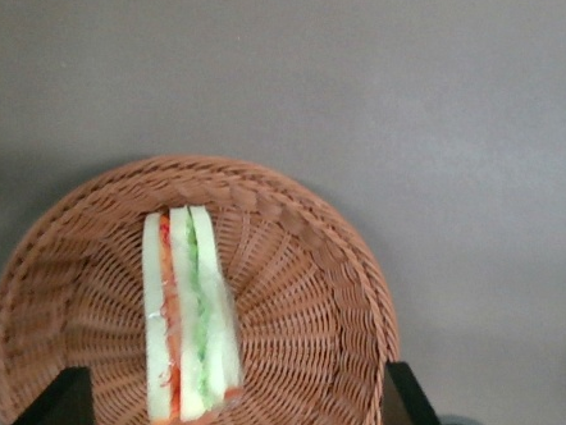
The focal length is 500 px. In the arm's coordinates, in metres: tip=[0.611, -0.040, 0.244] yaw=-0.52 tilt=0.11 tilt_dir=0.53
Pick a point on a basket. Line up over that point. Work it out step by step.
Basket: at (313, 302)
Going straight down, the gripper lands at: (273, 255)
Gap right in the image ≈ 0.030 m
Gap up in the image ≈ -0.039 m
Image right, in the arm's axes = (cos(yaw), sin(yaw)) = (cos(-0.52), sin(-0.52)) = (0.868, -0.497)
Image up, in the arm's axes = (-sin(yaw), cos(yaw)) = (0.497, 0.868)
Move = gap right * image right + gap up * image up = 0.030 * (0.868, -0.497) + (-0.039) * (0.497, 0.868) = (0.007, -0.049) m
New position = tip + move = (0.611, -0.040) + (0.007, -0.049) = (0.618, -0.089) m
Distance to move = sqrt(0.007^2 + (-0.049)^2) = 0.049 m
Lined up before the move (within 0.02 m)? 0.049 >= 0.02, so no
